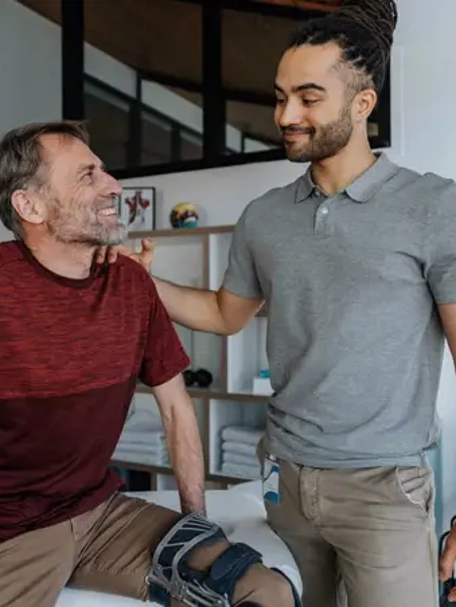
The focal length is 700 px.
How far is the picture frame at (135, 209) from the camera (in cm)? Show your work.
Edge pixels: (138, 186), (138, 231)
Real size ≈ 23.8 cm
Apparent size = 231 - 186 = 45 px
Distance from the camera = focal length * real size / apparent size = 700 * 23.8 / 45 = 370.2 cm
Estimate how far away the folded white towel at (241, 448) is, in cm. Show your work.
Edge pixels: (221, 445), (256, 451)
Real size ≈ 16.7 cm
Apparent size = sqrt((256 - 221)^2 + (451 - 445)^2) = 36 px
Distance from the camera = focal length * real size / apparent size = 700 * 16.7 / 36 = 324.7 cm
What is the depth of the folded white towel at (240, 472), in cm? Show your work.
Edge pixels: (221, 468), (260, 475)
Real size ≈ 18.4 cm
Apparent size = sqrt((260 - 221)^2 + (475 - 468)^2) = 40 px
Distance from the camera = focal length * real size / apparent size = 700 * 18.4 / 40 = 322.0 cm
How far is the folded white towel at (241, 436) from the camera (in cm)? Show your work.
Edge pixels: (220, 431), (261, 438)
Real size ≈ 19.2 cm
Apparent size = sqrt((261 - 220)^2 + (438 - 431)^2) = 42 px
Distance from the camera = focal length * real size / apparent size = 700 * 19.2 / 42 = 320.0 cm
